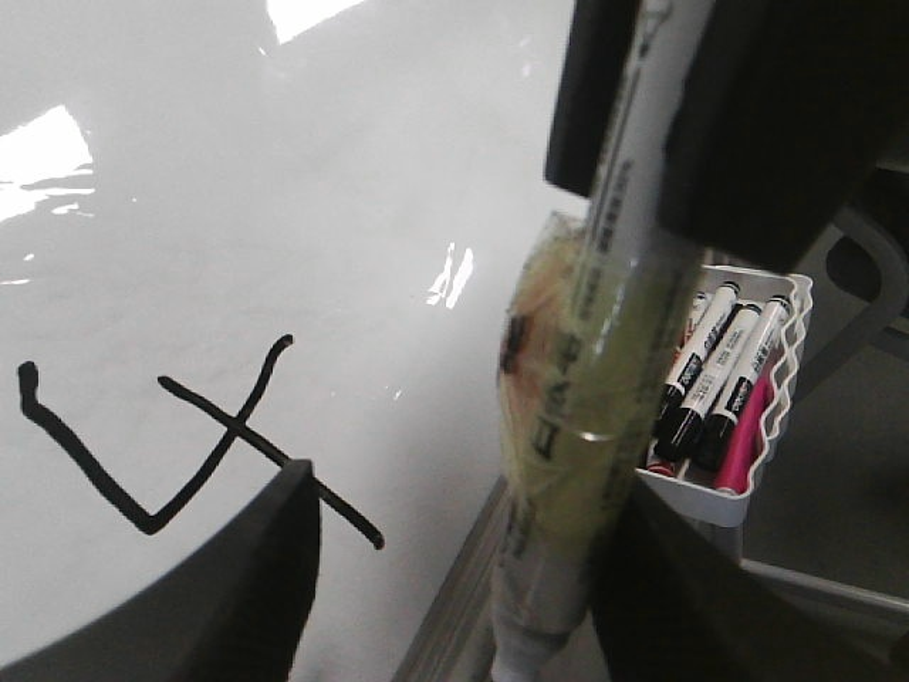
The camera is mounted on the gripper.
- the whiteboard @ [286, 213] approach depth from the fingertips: 10 cm
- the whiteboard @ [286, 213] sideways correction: 5 cm to the left
